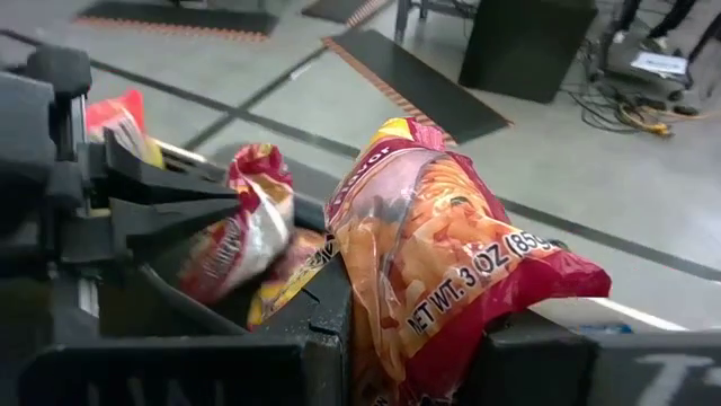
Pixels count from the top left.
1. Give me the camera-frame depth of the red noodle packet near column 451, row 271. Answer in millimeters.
Close to 67 mm.
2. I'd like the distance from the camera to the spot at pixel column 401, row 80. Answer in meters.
Somewhere near 2.355 m.
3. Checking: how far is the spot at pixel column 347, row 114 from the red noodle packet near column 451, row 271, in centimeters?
~205.5 cm
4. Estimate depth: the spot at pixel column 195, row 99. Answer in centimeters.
I'd say 208.0 cm.
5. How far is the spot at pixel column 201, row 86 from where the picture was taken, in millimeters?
Roughly 2183 mm from the viewpoint.
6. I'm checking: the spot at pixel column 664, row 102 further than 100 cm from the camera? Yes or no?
yes
